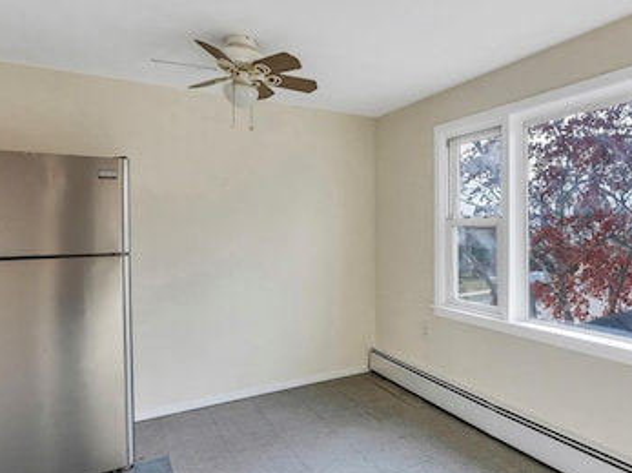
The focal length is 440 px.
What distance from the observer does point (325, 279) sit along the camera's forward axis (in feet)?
13.4

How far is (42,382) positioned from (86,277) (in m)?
0.55

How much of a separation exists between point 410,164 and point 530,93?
133 cm

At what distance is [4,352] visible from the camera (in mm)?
2508

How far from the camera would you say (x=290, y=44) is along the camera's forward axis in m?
2.59

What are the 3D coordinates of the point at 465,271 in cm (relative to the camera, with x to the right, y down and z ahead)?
(118, 27, 328)

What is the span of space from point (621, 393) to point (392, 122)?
2821mm

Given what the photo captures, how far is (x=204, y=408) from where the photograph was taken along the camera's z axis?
3.66 m

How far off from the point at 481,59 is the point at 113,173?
2.24m

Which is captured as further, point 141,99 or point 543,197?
point 141,99

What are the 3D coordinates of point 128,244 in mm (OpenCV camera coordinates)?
(-987, 37, 2715)

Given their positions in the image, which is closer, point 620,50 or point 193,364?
point 620,50

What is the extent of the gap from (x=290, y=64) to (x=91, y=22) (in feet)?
3.40

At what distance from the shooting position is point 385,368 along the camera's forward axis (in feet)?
13.2

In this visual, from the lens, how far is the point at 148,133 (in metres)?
3.51

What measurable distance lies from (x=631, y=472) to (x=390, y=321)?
7.56 ft

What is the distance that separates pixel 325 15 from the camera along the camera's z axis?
87.1 inches

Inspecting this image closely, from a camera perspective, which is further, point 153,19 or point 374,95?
point 374,95

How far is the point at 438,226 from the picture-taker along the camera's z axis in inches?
134

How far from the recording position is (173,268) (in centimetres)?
360

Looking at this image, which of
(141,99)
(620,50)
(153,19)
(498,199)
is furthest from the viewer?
(141,99)

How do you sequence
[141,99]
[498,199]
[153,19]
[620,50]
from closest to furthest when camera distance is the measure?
1. [620,50]
2. [153,19]
3. [498,199]
4. [141,99]

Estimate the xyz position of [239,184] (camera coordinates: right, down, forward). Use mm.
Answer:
(-563, -428, 3763)
